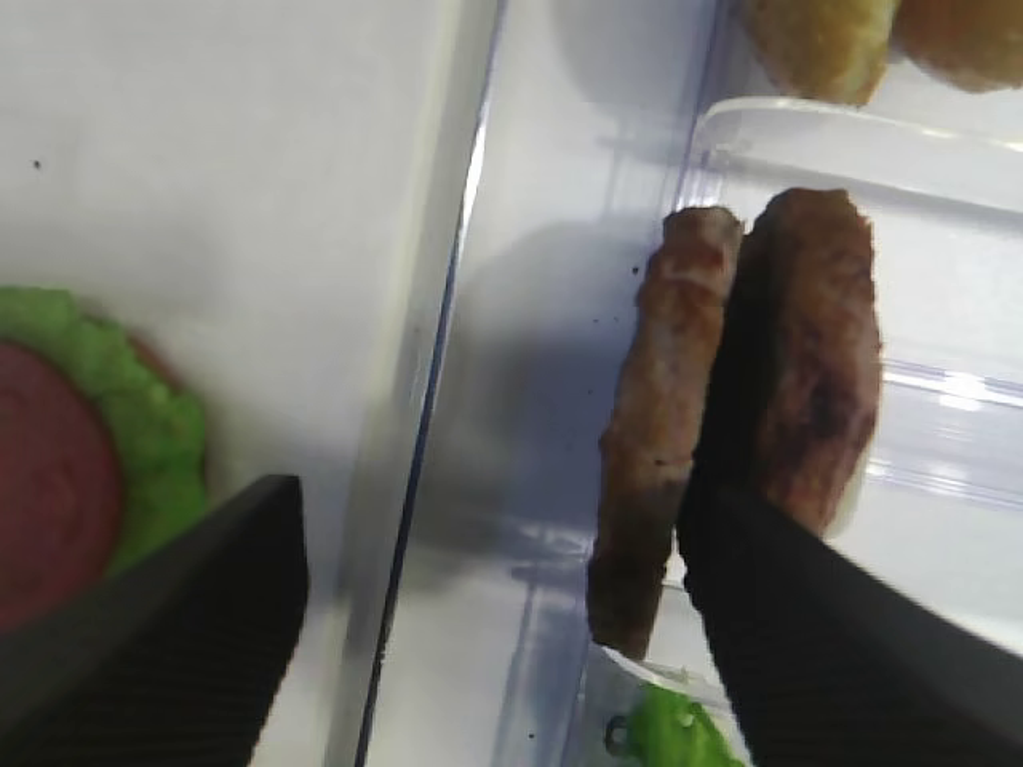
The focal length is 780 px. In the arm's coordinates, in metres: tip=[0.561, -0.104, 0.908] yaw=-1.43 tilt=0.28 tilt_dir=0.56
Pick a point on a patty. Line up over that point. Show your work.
Patty: pixel (58, 459)
Spot straight below the gripper: (553, 407)
Error right in the picture ≈ -0.125 m
Error up in the picture ≈ -0.011 m
Picture right, in the arm's axes = (cos(yaw), sin(yaw)) = (cos(-1.43), sin(-1.43)) = (0.140, -0.990)
Picture up, in the arm's axes = (-sin(yaw), cos(yaw)) = (0.990, 0.140)
Move = error right × picture right + error up × picture up = -0.125 × (0.140, -0.990) + (-0.011) × (0.990, 0.140) = (-0.028, 0.122) m
New position = tip + move = (0.561, -0.104) + (-0.028, 0.122) = (0.533, 0.018) m
Distance to move = √((-0.028)² + 0.122²) = 0.125 m
Lined up before moving (within 0.02 m)? 0.125 ≥ 0.02, so no
